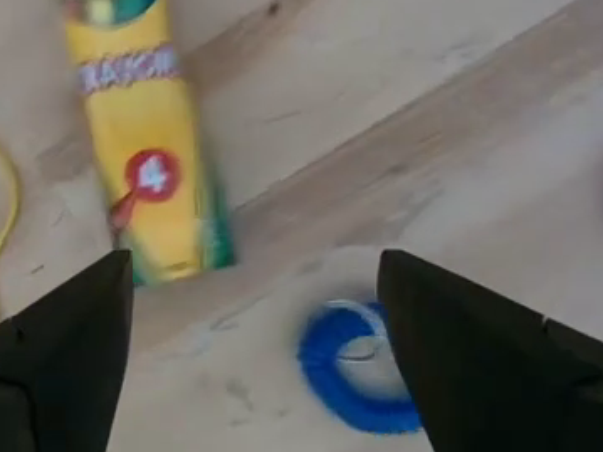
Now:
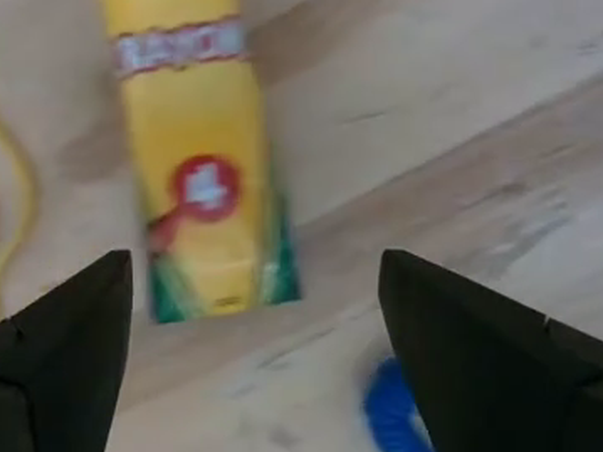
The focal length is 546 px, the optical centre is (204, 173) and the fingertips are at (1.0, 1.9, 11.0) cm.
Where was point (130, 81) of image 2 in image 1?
[90, 97]
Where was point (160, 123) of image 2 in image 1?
[114, 127]
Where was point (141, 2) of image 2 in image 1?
[96, 37]
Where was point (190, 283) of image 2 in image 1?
[146, 252]
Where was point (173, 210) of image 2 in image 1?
[129, 195]
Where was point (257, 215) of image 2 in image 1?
[196, 196]
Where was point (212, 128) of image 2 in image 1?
[155, 128]
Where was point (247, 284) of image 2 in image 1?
[192, 252]
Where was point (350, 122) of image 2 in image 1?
[268, 122]
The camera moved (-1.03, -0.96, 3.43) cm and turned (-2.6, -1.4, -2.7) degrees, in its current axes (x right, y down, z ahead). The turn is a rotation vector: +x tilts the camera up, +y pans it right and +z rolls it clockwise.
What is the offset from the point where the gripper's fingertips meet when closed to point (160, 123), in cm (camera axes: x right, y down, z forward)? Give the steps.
In image 1: (114, 127)
Lens distortion: small
With the camera's turn undone = (114, 127) rotated by (2.6, 1.4, 2.7) degrees = (130, 98)
Parallax in x = 130 - 160 = -30 px
Pixels from centre = 130 - 204 = -74 px
Depth = (focal length · move right - pixels from centre · move ahead) / parallax = (546 · (-1.03) - (-74) · 3.43) / (-30) = (-562.38 - (-253.82)) / (-30) = -308.56 / (-30) = 10.3 cm
Right of the camera = (x - centre x) · depth / focal length = (160 - 204) · 10.3 / 546 = -0.8 cm
Down from the camera = (y - centre y) · depth / focal length = (123 - 173) · 10.3 / 546 = -0.9 cm
Offset = (right, down, depth) - fingertips = (-0.8, -0.9, 10.3) - (1.0, 1.9, 11.0) = (-1.8, -2.8, -0.7) cm
Would closing now pinch that exact spot? no
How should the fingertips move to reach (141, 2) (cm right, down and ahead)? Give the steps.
In image 1: (96, 37)
Lens distortion: small
With the camera's turn undone = (96, 37) rotated by (2.6, 1.4, 2.7) degrees = (116, 6)
Parallax in x = 116 - 141 = -25 px
Pixels from centre = 116 - 204 = -88 px
Depth = (focal length · move right - pixels from centre · move ahead) / parallax = (546 · (-1.03) - (-88) · 3.43) / (-25) = (-562.38 - (-301.84)) / (-25) = -260.54 / (-25) = 10.4 cm
Right of the camera = (x - centre x) · depth / focal length = (141 - 204) · 10.4 / 546 = -1.2 cm
Down from the camera = (y - centre y) · depth / focal length = (2 - 173) · 10.4 / 546 = -3.3 cm
Offset = (right, down, depth) - fingertips = (-1.2, -3.3, 10.4) - (1.0, 1.9, 11.0) = (-2.2, -5.2, -0.6) cm
Would closing now pinch that exact spot? no
